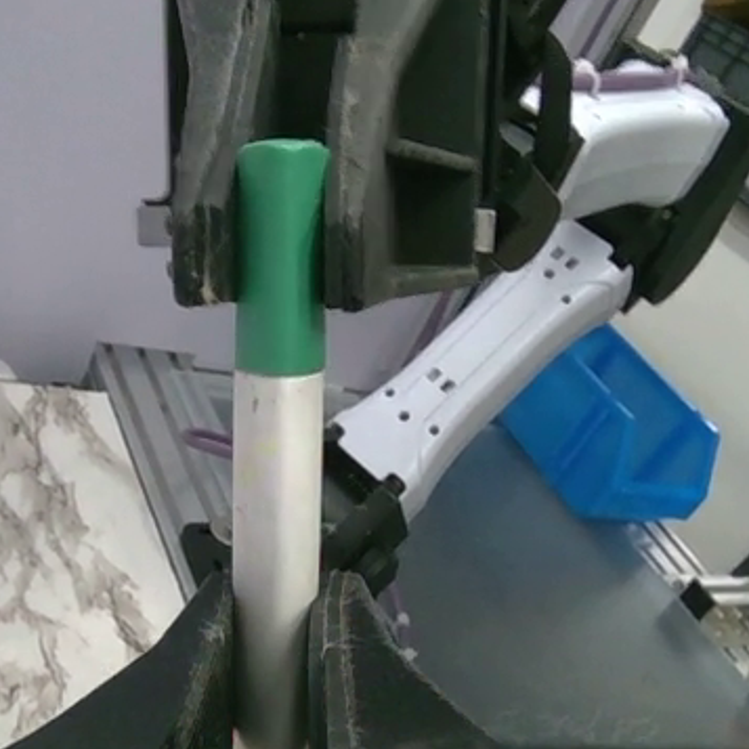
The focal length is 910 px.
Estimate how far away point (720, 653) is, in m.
0.818
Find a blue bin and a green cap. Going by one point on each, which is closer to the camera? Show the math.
Blue bin: pixel (609, 426), depth ≈ 84.8 cm
Green cap: pixel (284, 257), depth ≈ 11.9 cm
Depths: 11.9 < 84.8
Closer: green cap
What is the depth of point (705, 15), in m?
2.537
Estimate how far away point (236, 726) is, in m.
0.131
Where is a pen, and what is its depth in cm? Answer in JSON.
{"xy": [275, 510], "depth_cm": 12.4}
